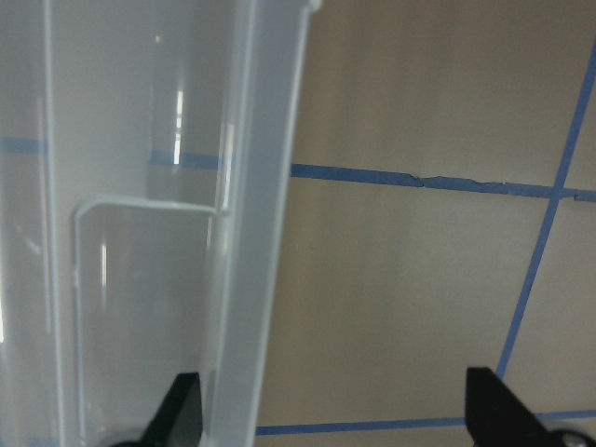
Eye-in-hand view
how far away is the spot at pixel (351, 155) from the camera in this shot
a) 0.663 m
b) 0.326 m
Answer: b) 0.326 m
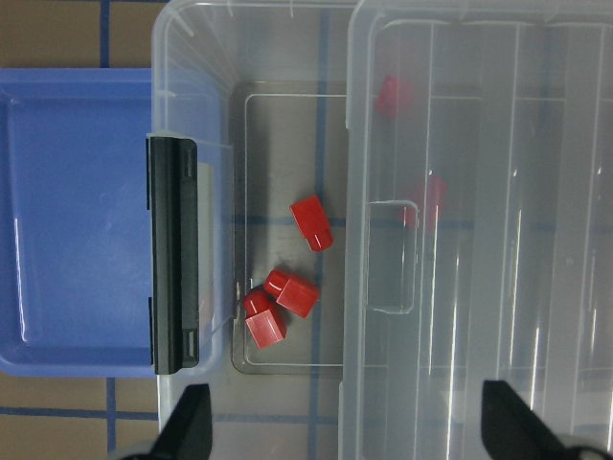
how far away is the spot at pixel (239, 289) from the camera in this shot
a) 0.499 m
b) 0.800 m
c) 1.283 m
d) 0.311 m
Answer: a) 0.499 m
